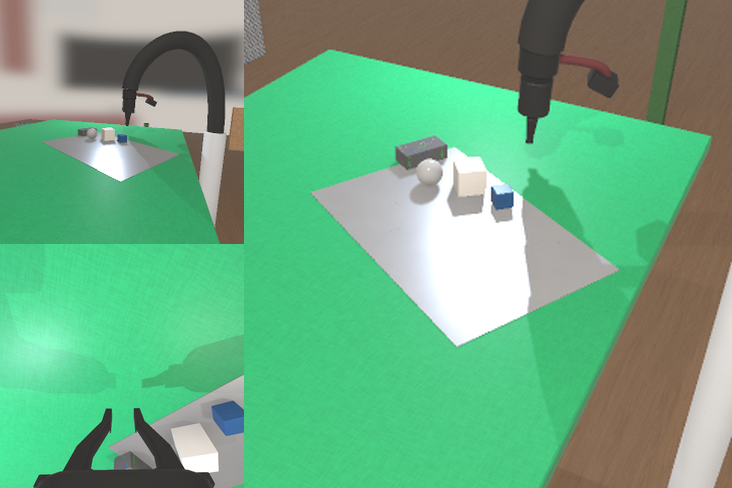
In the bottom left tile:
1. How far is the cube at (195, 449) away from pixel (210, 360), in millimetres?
They're about 110 millimeters apart.
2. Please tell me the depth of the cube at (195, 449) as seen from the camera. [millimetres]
Depth: 154 millimeters.
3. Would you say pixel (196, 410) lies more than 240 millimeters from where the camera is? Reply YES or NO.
NO.
